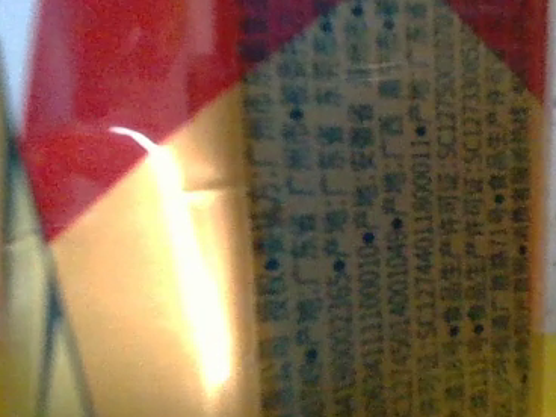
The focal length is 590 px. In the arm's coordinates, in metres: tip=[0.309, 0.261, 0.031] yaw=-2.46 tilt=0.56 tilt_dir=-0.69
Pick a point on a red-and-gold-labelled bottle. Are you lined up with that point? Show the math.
Red-and-gold-labelled bottle: at (295, 156)
Going straight down, the gripper lands at: (288, 364)
Error right in the picture: about 0.006 m
Error up in the picture: about 0.030 m
Picture right, in the arm's axes = (cos(yaw), sin(yaw)) = (cos(-2.46), sin(-2.46)) = (-0.777, -0.630)
Picture up, in the arm's axes = (-sin(yaw), cos(yaw)) = (0.630, -0.777)
Move = error right * picture right + error up * picture up = 0.006 * (-0.777, -0.630) + 0.030 * (0.630, -0.777) = (0.014, -0.027) m
Target = tip + move = (0.309, 0.261) + (0.014, -0.027) = (0.323, 0.234) m
Length of the move = sqrt(0.014^2 + (-0.027)^2) = 0.030 m
Lined up (within 0.02 m)? 0.030 >= 0.02, so no
